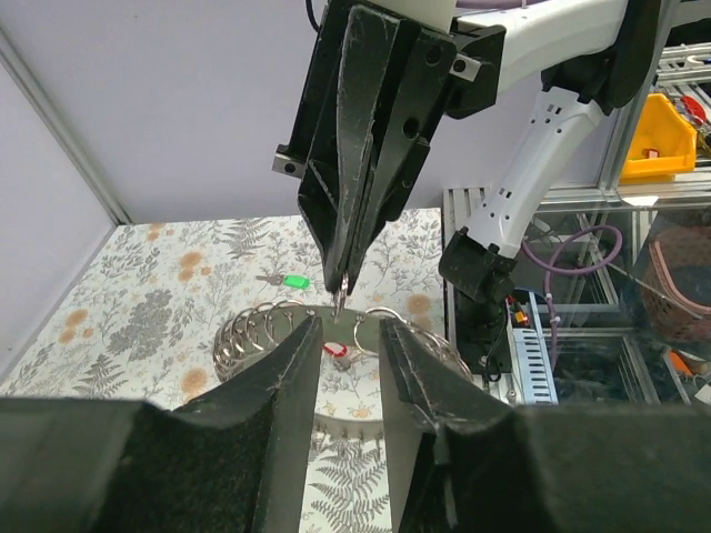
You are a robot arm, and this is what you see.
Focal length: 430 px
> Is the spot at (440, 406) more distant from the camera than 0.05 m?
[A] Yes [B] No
A
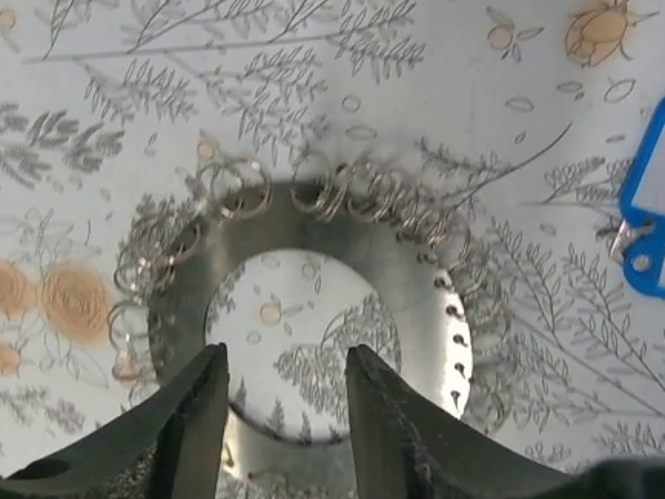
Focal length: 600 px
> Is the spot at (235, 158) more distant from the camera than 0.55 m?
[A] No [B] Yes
A
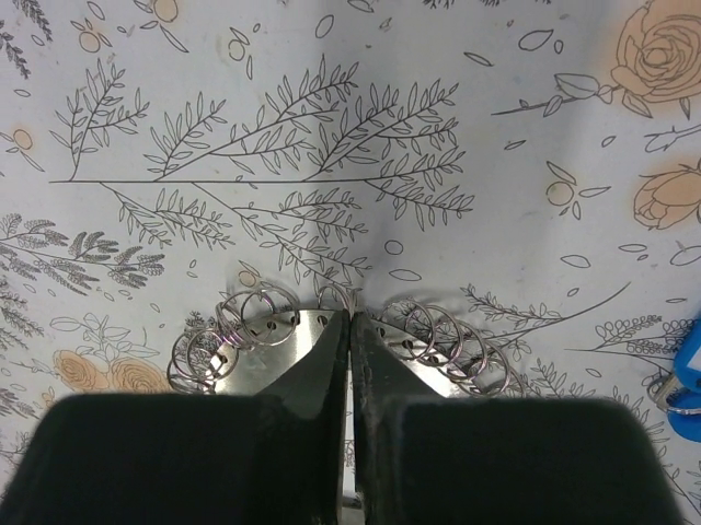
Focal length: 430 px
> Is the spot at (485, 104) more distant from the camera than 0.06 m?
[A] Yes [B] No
A
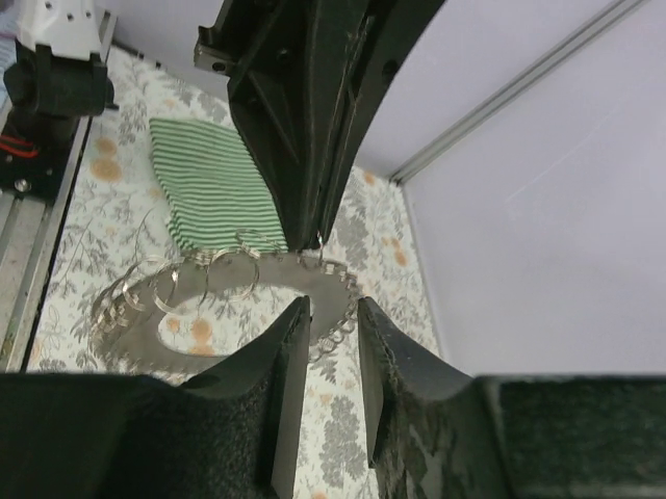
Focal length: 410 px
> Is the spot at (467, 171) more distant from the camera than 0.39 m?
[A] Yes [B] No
A
